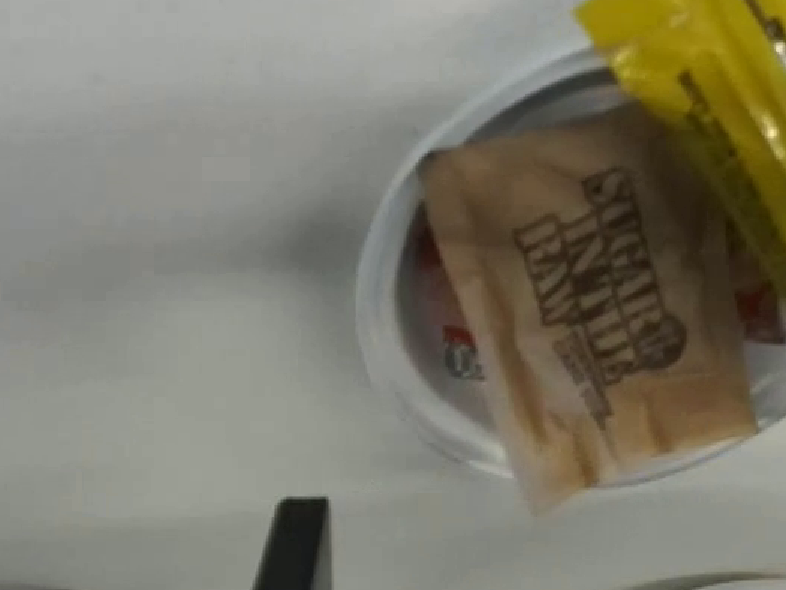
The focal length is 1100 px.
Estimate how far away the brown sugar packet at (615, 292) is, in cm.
17.9
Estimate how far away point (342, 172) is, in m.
0.187
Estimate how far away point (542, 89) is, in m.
0.178
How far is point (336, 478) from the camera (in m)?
0.232
